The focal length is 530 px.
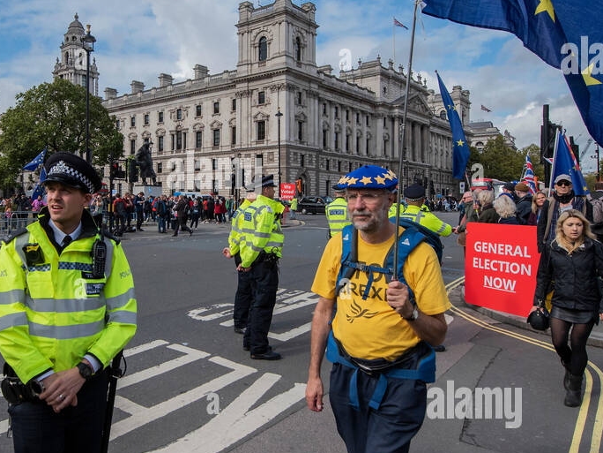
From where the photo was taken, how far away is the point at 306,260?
51.7 feet

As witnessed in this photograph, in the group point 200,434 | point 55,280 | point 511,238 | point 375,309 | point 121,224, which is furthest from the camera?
point 121,224

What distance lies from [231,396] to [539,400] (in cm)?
289

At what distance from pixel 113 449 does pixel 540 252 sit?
486 centimetres

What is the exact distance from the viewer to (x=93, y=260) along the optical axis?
2.46 meters

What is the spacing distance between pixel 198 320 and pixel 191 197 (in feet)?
94.6

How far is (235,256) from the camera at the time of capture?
7.29 meters

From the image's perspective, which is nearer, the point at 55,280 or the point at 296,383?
the point at 55,280

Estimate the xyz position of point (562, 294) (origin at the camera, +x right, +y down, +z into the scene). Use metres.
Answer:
(2.47, 0.66, 5.66)

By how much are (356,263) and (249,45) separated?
71842 mm

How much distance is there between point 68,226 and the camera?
8.14 ft

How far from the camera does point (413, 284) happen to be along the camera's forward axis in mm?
2834

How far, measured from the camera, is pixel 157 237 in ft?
78.3

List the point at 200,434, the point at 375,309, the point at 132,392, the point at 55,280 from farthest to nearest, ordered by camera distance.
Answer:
1. the point at 132,392
2. the point at 200,434
3. the point at 375,309
4. the point at 55,280

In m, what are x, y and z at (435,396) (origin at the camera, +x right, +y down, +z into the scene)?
(1.20, 1.60, 5.28)

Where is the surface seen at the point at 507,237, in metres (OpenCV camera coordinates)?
(3.10, 0.16, 8.88)

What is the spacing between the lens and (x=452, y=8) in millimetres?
4120

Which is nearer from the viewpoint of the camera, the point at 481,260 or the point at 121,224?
the point at 481,260

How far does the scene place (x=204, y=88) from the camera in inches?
2971

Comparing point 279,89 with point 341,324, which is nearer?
point 341,324

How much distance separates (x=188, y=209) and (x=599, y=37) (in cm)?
2627

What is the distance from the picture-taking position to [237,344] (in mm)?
6674

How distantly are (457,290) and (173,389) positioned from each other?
327 inches
